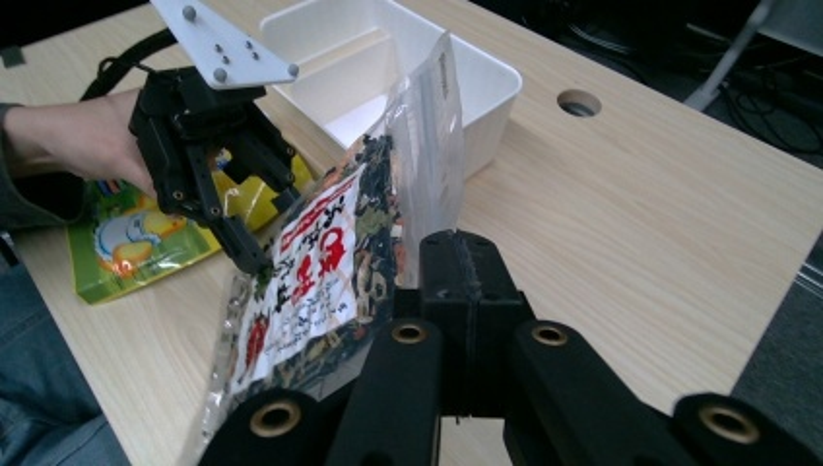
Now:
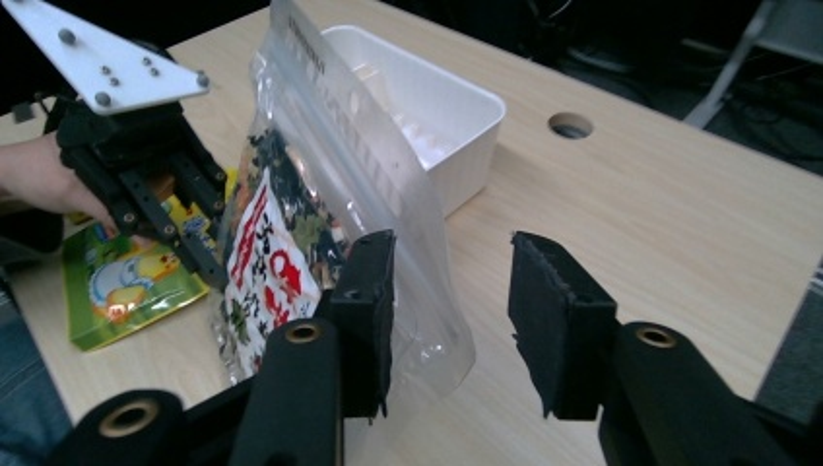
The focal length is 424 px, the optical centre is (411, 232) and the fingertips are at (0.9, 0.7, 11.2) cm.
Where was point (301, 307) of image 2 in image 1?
[328, 282]
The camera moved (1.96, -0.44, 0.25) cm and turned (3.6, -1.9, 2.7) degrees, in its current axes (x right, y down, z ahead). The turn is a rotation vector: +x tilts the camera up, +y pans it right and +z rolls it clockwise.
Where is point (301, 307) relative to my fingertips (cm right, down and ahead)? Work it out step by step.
Match in image 1: (328, 282)
Lens distortion: small
With the camera's turn undone = (328, 282) rotated by (-3.6, 1.9, -2.7) degrees = (345, 312)
Parallax in x = 345 − 301 = 44 px
Pixels from centre = 345 − 411 = -66 px
Depth = (focal length × move right − pixels from centre × move ahead) ÷ parallax = (424 × 1.96 − (-66) × 0.25) ÷ 44 = (831.04 − (-16.5)) ÷ 44 = 847.54 ÷ 44 = 19.3 cm
Right of the camera = (x − centre x) × depth ÷ focal length = (301 − 411) × 19.3 ÷ 424 = -5.0 cm
Down from the camera = (y − centre y) × depth ÷ focal length = (307 − 232) × 19.3 ÷ 424 = 3.4 cm
From the fingertips = (right, down, depth) − fingertips = (-5.0, 3.4, 19.3) − (0.9, 0.7, 11.2) = (-5.9, 2.7, 8.1) cm
Would the fingertips close on that exact spot? no
